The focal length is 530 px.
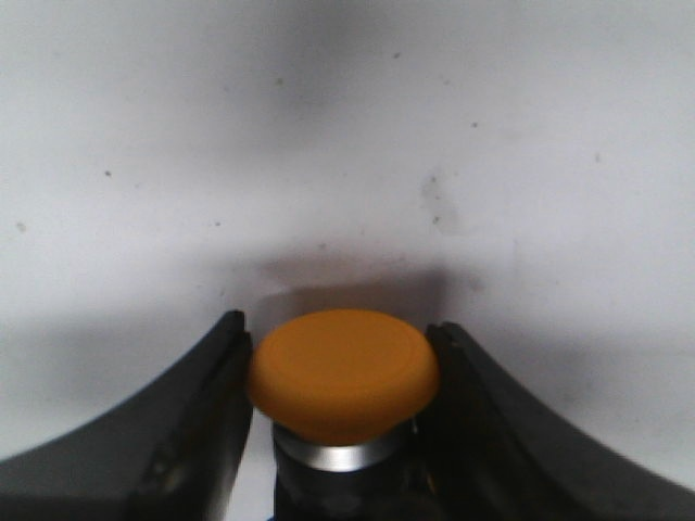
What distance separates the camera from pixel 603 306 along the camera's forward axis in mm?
135

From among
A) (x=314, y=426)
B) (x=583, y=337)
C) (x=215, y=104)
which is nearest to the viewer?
(x=314, y=426)

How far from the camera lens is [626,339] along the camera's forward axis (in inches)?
5.42

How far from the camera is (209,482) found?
0.271 ft

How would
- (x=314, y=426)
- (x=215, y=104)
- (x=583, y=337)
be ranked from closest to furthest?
(x=314, y=426)
(x=215, y=104)
(x=583, y=337)

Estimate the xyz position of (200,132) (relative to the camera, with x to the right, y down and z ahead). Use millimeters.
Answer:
(-32, -22, 114)

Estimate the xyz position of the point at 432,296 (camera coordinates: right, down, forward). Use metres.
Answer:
(0.021, 0.015, 0.130)

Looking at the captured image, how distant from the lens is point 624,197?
12.7 cm

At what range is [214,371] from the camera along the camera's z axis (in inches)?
3.63

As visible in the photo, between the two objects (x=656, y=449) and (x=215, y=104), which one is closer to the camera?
(x=215, y=104)

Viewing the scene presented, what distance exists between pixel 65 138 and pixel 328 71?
57 mm

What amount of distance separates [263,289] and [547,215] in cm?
6.9

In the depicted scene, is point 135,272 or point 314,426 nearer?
point 314,426

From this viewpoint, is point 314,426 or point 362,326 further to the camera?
point 362,326

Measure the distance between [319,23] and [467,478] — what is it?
0.296 ft

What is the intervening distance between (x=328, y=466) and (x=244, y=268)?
49 mm

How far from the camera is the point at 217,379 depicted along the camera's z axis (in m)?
0.090

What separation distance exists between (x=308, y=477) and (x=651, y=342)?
0.097 metres

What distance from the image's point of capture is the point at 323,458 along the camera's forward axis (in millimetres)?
94

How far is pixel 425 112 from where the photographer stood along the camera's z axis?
0.118 metres

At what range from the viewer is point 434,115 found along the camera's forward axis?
0.387 feet

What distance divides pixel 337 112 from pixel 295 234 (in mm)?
29

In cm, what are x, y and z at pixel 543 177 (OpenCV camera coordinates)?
(4.5, -1.4, 12.4)
